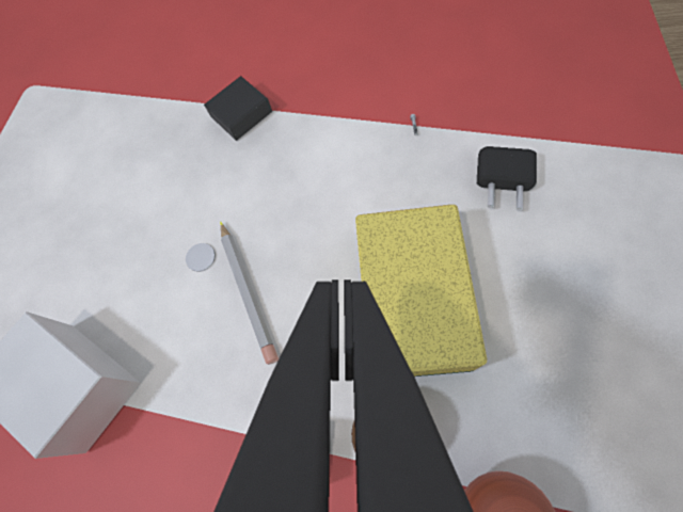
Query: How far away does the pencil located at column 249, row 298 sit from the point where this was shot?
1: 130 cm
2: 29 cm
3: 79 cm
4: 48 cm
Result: 2
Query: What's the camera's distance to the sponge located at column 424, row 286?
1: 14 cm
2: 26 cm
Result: 2
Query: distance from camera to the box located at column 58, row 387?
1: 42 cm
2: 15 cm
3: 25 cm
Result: 3
